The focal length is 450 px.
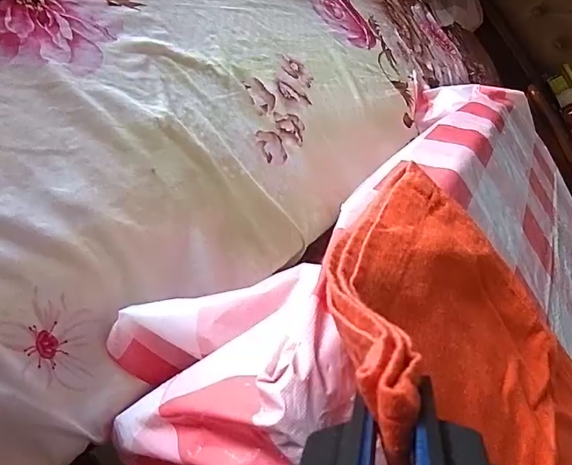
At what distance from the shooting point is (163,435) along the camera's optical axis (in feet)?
0.557

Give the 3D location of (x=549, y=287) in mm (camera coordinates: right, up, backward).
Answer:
(209, -41, -317)

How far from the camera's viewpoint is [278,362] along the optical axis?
0.447ft

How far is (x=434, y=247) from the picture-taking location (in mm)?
197

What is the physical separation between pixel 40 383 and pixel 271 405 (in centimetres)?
13.3

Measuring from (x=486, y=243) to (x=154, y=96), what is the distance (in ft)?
0.796

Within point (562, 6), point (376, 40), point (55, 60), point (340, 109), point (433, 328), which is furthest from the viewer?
point (562, 6)

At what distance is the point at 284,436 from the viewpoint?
0.123 metres

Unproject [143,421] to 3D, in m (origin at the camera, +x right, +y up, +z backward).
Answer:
(-0.067, -0.080, -0.183)

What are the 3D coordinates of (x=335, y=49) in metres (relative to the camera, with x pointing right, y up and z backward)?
(0.052, 0.229, -0.533)

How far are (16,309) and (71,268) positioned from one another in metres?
0.039

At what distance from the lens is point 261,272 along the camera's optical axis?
32.6 centimetres

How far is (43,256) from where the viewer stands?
21.1 centimetres

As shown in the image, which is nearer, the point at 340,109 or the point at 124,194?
the point at 124,194

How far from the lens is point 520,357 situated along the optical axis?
0.212m

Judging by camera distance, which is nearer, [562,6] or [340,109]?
[340,109]

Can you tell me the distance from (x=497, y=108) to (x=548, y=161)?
162 mm

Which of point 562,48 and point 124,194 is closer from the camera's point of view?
point 124,194

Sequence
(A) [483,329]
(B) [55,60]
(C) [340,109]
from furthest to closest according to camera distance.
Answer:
(C) [340,109] → (B) [55,60] → (A) [483,329]

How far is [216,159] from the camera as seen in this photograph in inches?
12.90

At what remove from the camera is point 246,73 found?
392mm

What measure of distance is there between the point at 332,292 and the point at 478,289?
0.319ft

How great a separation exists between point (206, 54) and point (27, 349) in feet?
0.893
